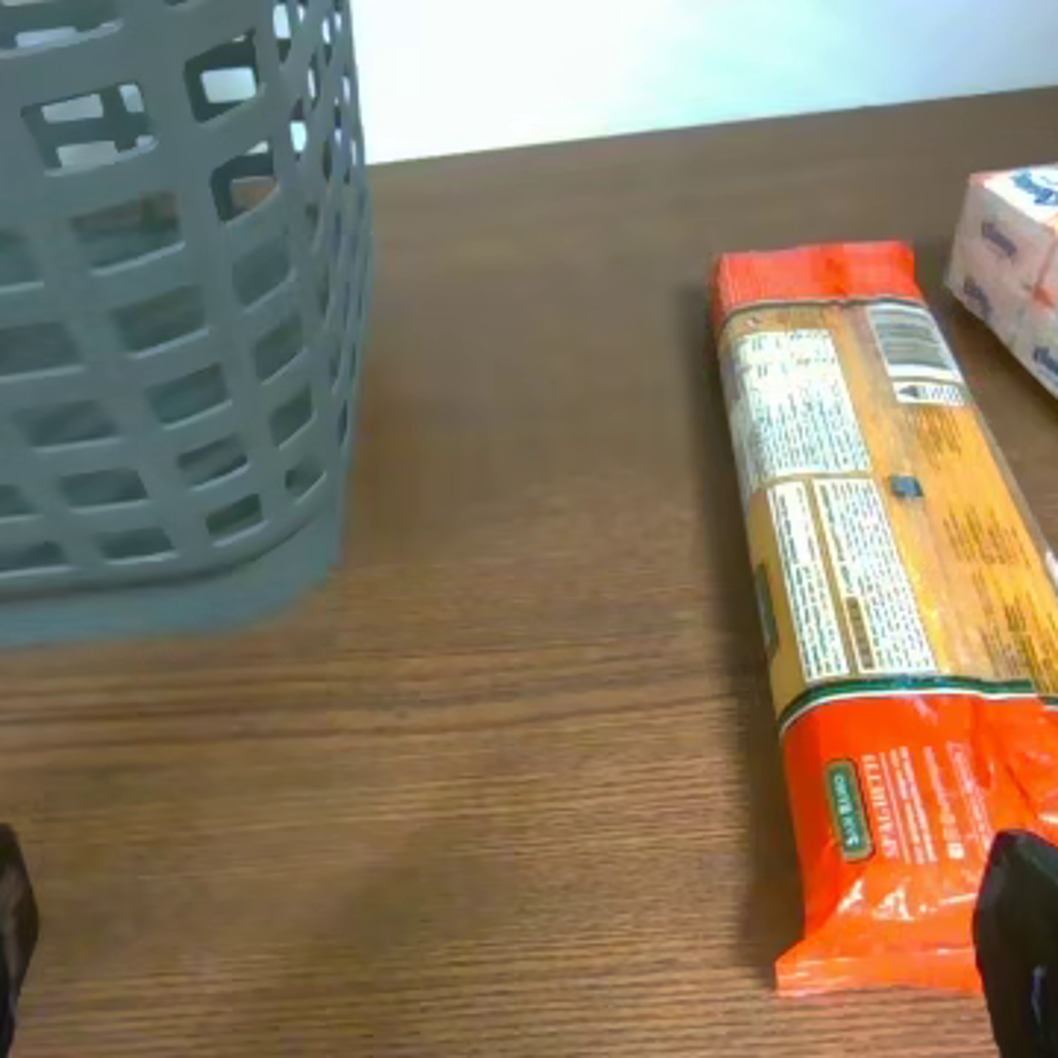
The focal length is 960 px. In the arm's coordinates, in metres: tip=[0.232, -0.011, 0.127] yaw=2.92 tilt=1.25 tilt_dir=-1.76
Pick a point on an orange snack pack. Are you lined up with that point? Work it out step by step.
Orange snack pack: at (962, 736)
Spot straight below the gripper: below the picture
Offset right in the picture ≈ 0.096 m
Offset up in the picture ≈ 0.084 m
Picture right, in the arm's axes = (cos(yaw), sin(yaw)) = (cos(2.92), sin(2.92)) = (-0.976, 0.220)
Picture up, in the arm's axes = (-sin(yaw), cos(yaw)) = (-0.220, -0.976)
Move = offset right × picture right + offset up × picture up = 0.096 × (-0.976, 0.220) + 0.084 × (-0.220, -0.976) = (-0.112, -0.061) m
New position = tip + move = (0.232, -0.011) + (-0.112, -0.061) = (0.120, -0.072) m
Length of the move = √((-0.112)² + (-0.061)²) = 0.128 m
Lined up (within 0.02 m)? 0.128 ≥ 0.02, so no
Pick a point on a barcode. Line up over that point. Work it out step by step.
Barcode: at (915, 354)
Spot straight below the gripper: below the picture
Offset right in the picture ≈ 0.134 m
Offset up in the picture ≈ 0.247 m
Picture right, in the arm's axes = (cos(yaw), sin(yaw)) = (cos(2.92), sin(2.92)) = (-0.976, 0.220)
Picture up, in the arm's axes = (-sin(yaw), cos(yaw)) = (-0.220, -0.976)
Move = offset right × picture right + offset up × picture up = 0.134 × (-0.976, 0.220) + 0.247 × (-0.220, -0.976) = (-0.185, -0.212) m
New position = tip + move = (0.232, -0.011) + (-0.185, -0.212) = (0.047, -0.223) m
Length of the move = √((-0.185)² + (-0.212)²) = 0.281 m
Lined up to begin with (within 0.02 m)? 0.281 ≥ 0.02, so no
